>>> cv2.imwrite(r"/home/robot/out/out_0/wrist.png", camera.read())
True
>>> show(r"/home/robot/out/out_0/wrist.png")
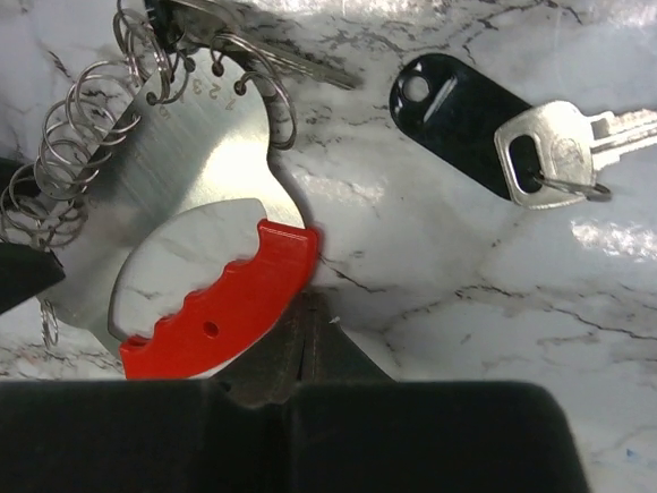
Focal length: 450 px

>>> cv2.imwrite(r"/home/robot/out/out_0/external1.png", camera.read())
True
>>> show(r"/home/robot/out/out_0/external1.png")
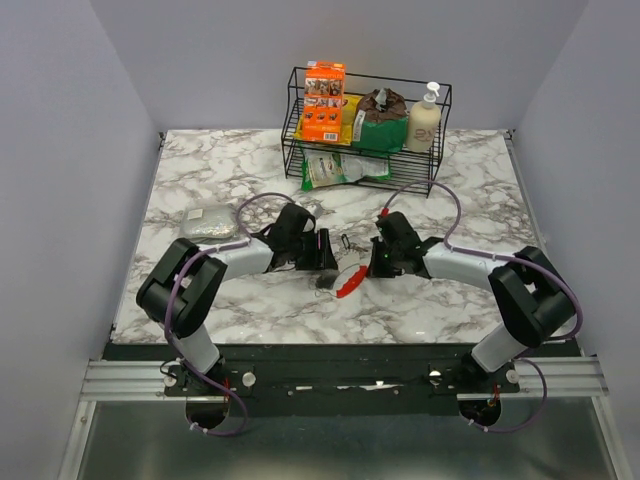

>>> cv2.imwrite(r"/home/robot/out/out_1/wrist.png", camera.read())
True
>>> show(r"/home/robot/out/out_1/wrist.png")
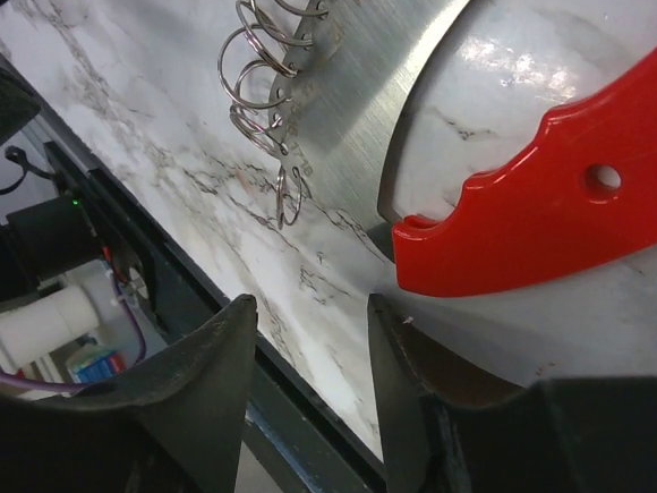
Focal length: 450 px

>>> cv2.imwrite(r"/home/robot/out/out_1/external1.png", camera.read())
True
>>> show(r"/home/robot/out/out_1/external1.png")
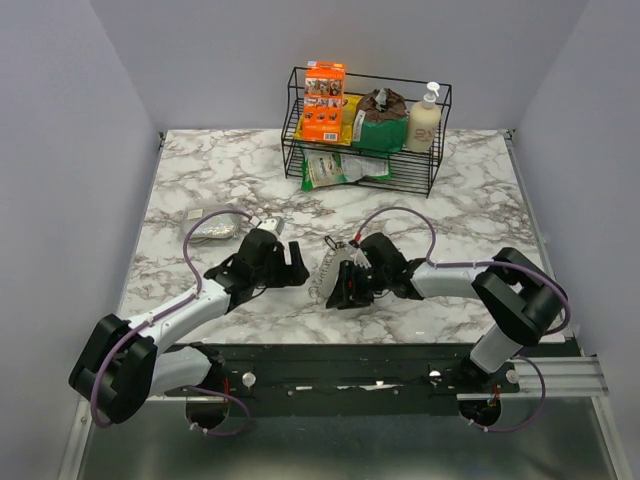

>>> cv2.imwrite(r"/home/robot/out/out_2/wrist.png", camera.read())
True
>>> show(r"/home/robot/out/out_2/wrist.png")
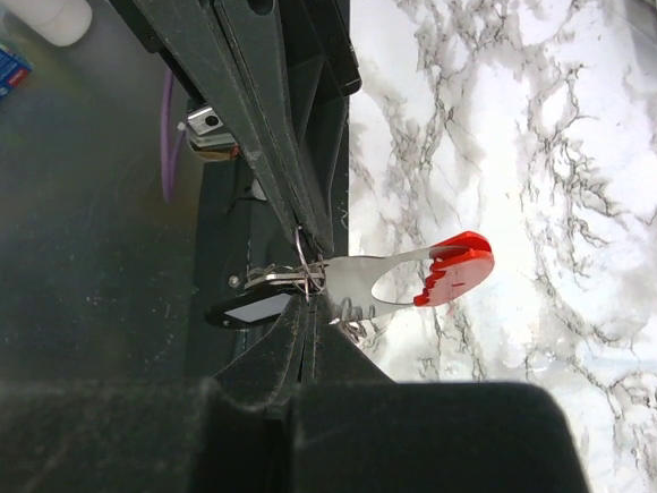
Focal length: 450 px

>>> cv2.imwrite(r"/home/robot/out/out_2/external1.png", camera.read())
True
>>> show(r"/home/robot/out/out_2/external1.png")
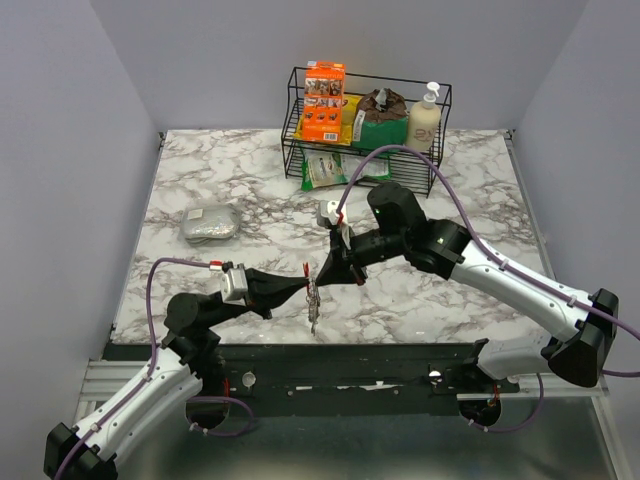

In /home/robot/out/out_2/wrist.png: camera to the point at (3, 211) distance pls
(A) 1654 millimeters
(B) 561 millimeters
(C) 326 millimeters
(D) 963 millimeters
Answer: B
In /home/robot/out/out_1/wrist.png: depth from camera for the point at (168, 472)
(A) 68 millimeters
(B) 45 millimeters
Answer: A
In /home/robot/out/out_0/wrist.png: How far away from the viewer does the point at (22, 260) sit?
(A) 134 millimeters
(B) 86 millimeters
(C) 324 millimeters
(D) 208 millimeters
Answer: A
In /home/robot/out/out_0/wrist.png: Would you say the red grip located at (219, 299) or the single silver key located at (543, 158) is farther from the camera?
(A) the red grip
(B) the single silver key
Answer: A
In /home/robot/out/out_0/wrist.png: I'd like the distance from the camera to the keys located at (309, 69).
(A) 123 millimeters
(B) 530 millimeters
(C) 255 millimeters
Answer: A
